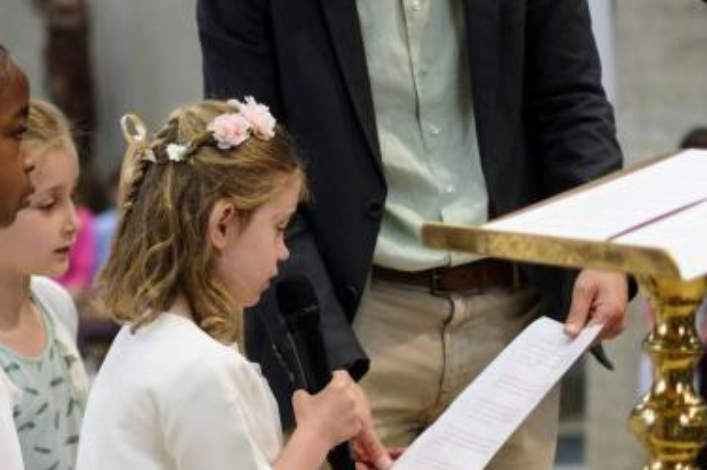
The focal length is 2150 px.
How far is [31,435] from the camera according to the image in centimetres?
333

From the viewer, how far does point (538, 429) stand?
123 inches

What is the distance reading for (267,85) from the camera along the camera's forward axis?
10.3 ft

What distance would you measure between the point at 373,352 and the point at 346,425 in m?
0.33

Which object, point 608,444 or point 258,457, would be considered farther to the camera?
point 608,444

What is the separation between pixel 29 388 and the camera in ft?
11.0

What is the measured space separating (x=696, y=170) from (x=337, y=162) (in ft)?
2.00

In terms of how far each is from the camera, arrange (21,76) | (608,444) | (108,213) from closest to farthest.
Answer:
(21,76) → (608,444) → (108,213)

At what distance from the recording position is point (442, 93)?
3.11 metres

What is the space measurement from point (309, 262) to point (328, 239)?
0.19 ft

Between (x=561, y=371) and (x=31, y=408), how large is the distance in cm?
103

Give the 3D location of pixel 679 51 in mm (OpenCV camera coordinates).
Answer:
(1172, -660, 7871)

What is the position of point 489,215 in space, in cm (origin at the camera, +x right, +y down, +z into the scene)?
(19, -3, 310)

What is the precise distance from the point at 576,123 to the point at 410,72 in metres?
0.26

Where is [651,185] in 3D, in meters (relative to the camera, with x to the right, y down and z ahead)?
(0.35, -0.06, 2.54)

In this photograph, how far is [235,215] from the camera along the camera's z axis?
2.85 metres

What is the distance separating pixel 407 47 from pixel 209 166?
0.43m

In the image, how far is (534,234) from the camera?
2.30m

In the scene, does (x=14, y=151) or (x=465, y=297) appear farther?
(x=465, y=297)

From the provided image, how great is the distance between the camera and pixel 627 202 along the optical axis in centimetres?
244

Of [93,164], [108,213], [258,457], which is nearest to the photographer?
[258,457]

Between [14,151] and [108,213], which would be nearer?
[14,151]

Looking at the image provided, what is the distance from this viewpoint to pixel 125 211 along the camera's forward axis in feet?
9.75
